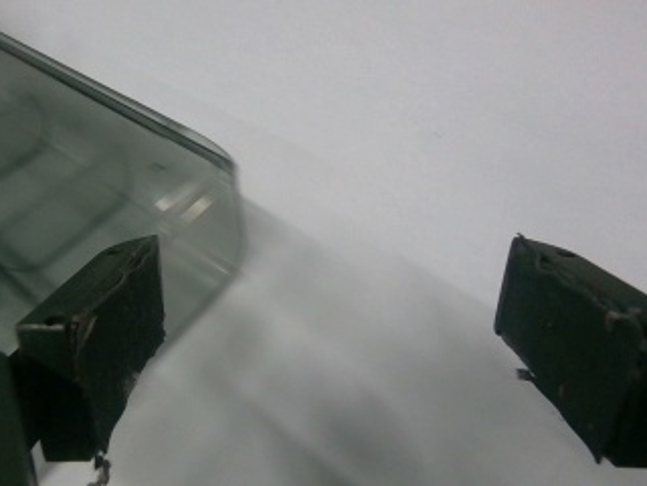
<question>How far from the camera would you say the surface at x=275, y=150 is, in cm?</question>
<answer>Depth: 20.3 cm.</answer>
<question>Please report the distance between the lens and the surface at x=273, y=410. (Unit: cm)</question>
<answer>Estimated at 13.4 cm.</answer>
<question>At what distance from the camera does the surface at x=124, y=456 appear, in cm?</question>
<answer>12.4 cm from the camera.</answer>
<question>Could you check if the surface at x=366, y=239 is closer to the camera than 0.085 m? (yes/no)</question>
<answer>no</answer>
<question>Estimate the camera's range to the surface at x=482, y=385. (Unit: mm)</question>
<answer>142 mm, roughly.</answer>
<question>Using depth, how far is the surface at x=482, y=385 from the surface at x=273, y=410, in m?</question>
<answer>They're about 0.066 m apart.</answer>
